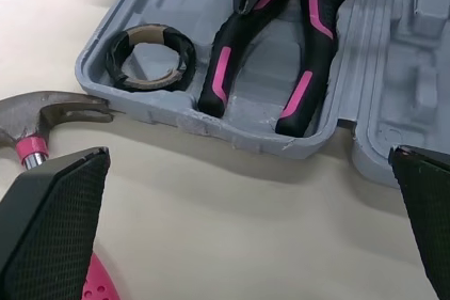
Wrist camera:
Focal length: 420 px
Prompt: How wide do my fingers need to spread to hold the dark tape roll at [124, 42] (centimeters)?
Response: Roughly 4.3 cm

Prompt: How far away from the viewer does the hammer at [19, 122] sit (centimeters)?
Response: Roughly 18.5 cm

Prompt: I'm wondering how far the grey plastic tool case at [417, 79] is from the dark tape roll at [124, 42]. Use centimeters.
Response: Roughly 14.2 cm

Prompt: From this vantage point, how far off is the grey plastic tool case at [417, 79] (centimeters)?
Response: Roughly 19.4 cm

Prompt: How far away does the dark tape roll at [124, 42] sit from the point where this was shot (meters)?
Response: Roughly 0.207 m

